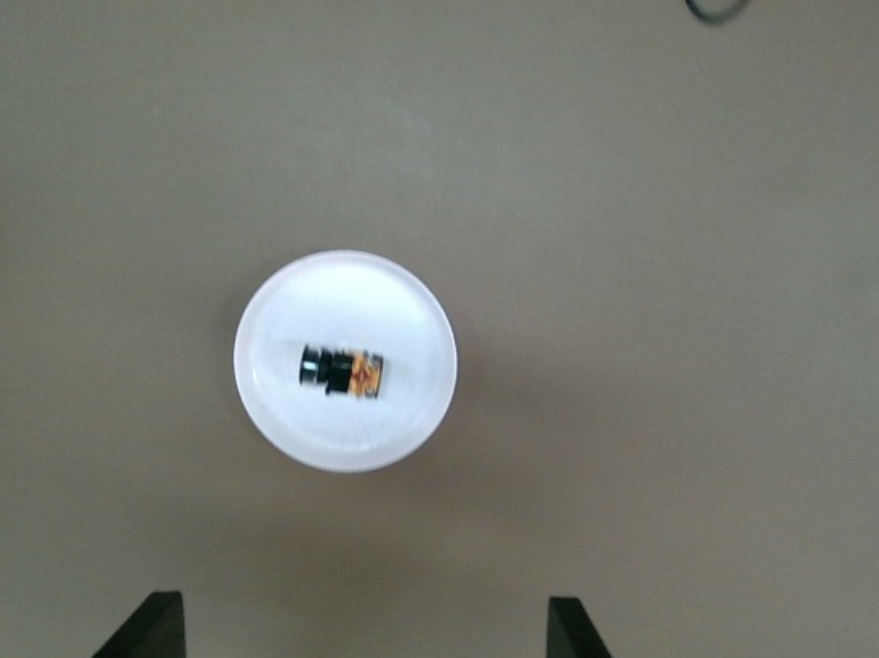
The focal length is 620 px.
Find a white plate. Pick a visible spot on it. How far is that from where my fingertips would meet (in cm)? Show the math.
Where the fingertips would meet: pixel (371, 612), depth ≈ 16.4 cm
White plate: pixel (335, 300), depth ≈ 51.0 cm
Forward = object depth - fingertip depth = 51.0 - 16.4 = 34.6 cm
Right of the fingertips ≈ -5.2 cm
Down from the fingertips ≈ -13.1 cm
Total distance = √(forward² + right² + down²) = √(34.6² + (-5.2)² + (-13.1)²) = 37.4 cm
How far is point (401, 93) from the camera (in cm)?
47.9
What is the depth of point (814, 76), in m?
0.475
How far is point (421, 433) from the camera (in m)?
0.527
